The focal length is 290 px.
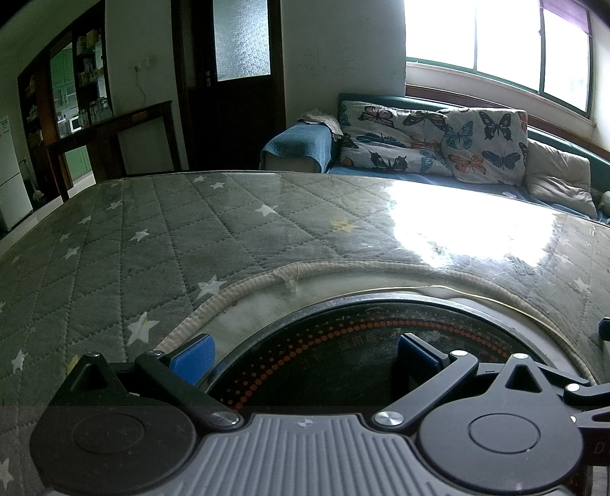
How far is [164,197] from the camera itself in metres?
0.34

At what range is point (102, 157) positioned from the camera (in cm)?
136.7

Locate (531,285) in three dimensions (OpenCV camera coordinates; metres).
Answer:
(0.188, 0.014, 0.182)

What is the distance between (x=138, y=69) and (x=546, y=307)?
263.0 cm

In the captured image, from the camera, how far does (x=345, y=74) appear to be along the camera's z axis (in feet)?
4.66

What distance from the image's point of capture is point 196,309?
0.18m

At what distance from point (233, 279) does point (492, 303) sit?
19.2 cm

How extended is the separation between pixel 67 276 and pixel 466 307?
352mm

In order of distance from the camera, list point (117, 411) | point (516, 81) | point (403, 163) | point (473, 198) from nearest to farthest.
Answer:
point (117, 411) → point (473, 198) → point (403, 163) → point (516, 81)

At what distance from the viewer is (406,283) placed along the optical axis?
0.649 ft

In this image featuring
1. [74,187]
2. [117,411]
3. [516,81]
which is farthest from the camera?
[74,187]

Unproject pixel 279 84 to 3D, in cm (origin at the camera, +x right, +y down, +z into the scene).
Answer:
(-17.2, -117.6, 153.5)

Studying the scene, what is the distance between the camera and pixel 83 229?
11.20 inches

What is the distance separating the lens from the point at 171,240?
249 millimetres

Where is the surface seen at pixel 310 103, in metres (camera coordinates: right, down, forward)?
(0.022, -1.028, 1.563)

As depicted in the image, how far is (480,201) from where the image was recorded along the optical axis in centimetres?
30.5

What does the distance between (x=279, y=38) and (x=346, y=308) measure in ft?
6.17

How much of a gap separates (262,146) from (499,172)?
160.9cm

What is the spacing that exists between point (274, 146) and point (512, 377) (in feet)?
3.61

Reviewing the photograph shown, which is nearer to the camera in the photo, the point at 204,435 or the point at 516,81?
the point at 204,435

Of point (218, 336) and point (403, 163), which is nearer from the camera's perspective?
point (218, 336)

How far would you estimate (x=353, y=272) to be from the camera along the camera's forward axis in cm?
20.9

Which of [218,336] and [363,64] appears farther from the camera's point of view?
[363,64]
